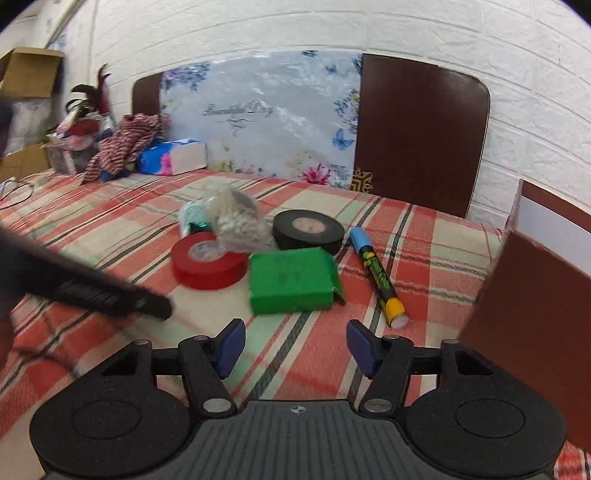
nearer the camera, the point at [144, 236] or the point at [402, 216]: point at [144, 236]
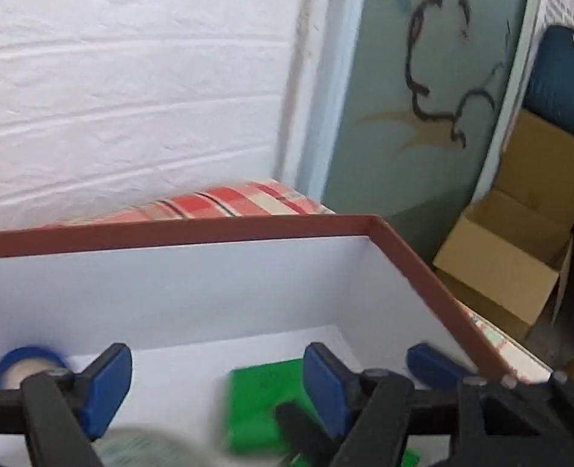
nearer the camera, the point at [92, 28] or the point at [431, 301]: point at [431, 301]
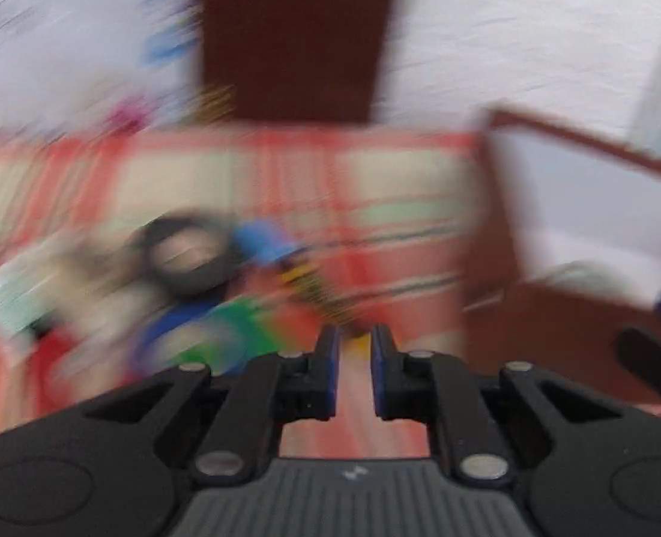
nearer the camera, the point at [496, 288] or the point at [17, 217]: point at [496, 288]
